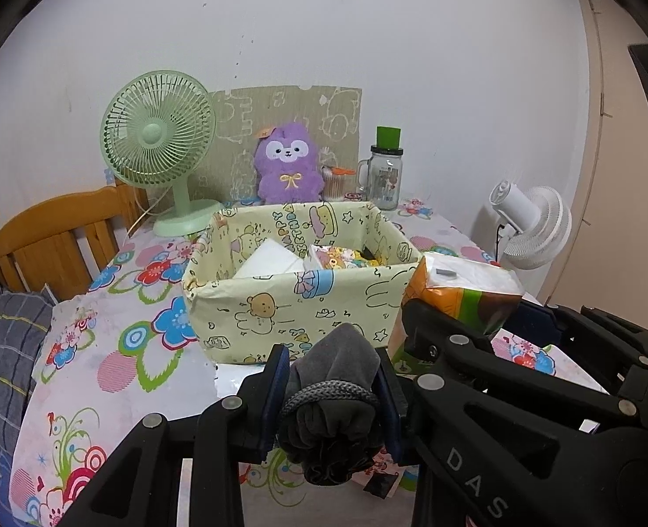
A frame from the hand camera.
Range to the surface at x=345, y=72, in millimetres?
roughly 543 mm
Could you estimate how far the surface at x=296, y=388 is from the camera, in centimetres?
roughly 9.3 cm
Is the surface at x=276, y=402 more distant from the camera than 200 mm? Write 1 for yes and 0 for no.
0
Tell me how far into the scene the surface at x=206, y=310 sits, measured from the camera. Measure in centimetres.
roughly 18.7 cm
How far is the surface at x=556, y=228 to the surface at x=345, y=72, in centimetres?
roughly 69.5 cm
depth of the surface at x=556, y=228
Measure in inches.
roughly 21.3 in
